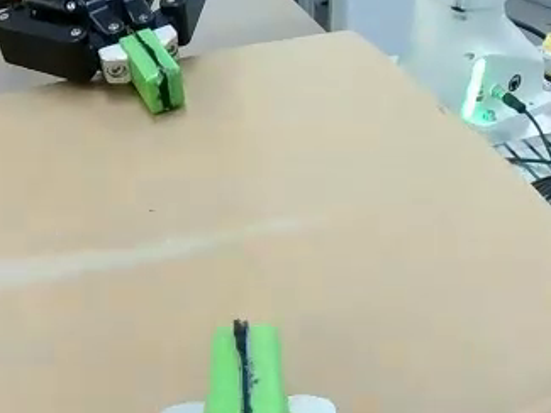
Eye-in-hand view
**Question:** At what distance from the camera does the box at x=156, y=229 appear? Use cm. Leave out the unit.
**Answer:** 21.5

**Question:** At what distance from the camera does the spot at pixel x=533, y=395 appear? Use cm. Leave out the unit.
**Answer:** 15.0

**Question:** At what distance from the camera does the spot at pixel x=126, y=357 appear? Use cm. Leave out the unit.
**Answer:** 16.0

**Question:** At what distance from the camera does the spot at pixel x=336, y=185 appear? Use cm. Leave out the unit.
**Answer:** 22.9

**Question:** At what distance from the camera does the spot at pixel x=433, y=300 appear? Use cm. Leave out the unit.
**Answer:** 17.7

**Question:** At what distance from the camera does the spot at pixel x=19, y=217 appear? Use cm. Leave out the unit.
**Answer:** 21.9

